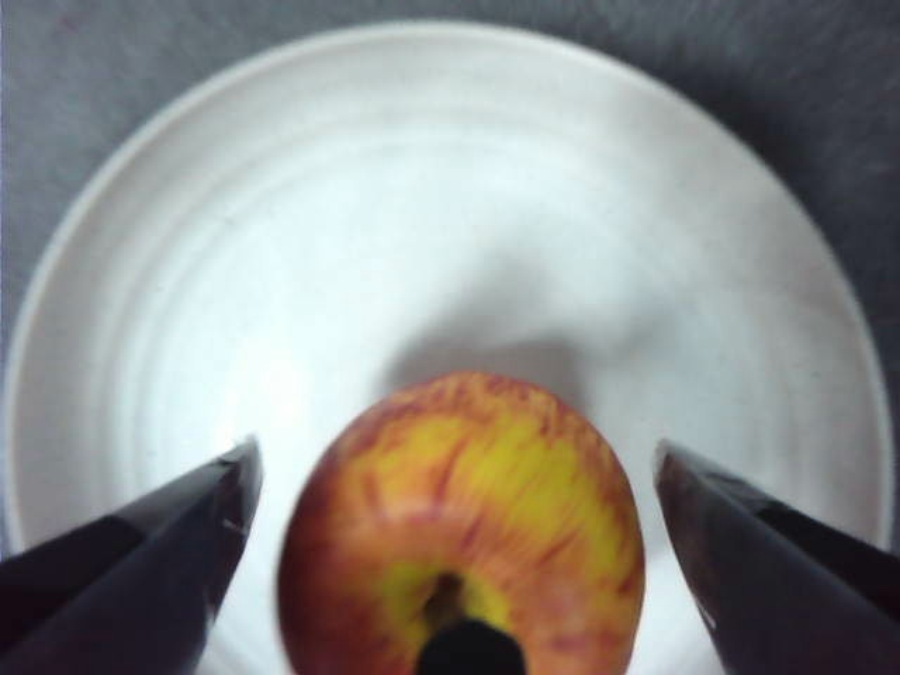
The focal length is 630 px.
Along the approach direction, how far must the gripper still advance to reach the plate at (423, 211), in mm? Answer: That'd be 44mm.
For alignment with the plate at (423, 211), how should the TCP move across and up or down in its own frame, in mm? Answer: It's 9mm to the left and 44mm up.
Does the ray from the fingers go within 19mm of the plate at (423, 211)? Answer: No.
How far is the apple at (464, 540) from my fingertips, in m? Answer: The apple at (464, 540) is 0.038m away.
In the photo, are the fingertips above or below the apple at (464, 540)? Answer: The fingertips appear above the apple at (464, 540) in the photo.
